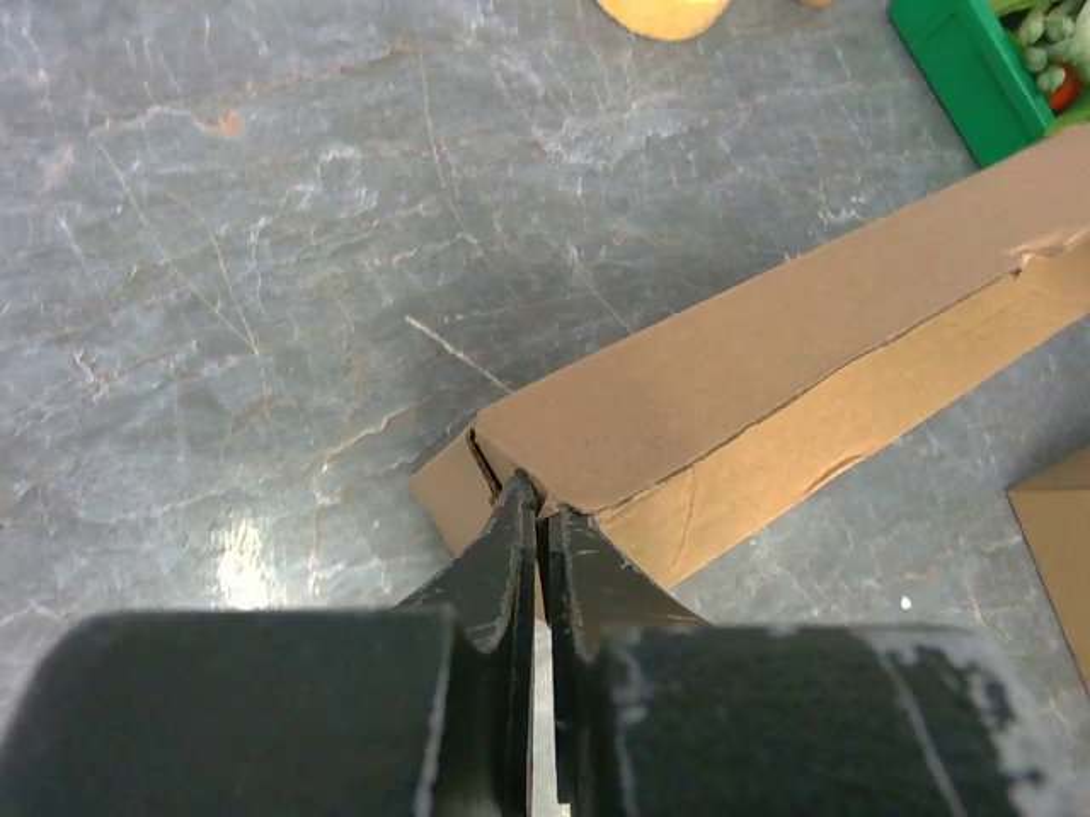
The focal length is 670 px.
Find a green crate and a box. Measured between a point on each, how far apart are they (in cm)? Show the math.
Green crate: pixel (959, 43), depth ~ 44.0 cm
Box: pixel (683, 434), depth ~ 14.9 cm
Gap across the image ~ 34.7 cm
Depth gap = 44.0 - 14.9 = 29.1 cm
Distance = sqrt(gap across the image**2 + depth gap**2) = sqrt(34.7**2 + 29.1**2) = 45.3 cm
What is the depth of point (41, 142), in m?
0.313
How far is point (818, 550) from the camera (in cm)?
39.7
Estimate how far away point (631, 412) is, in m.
0.153
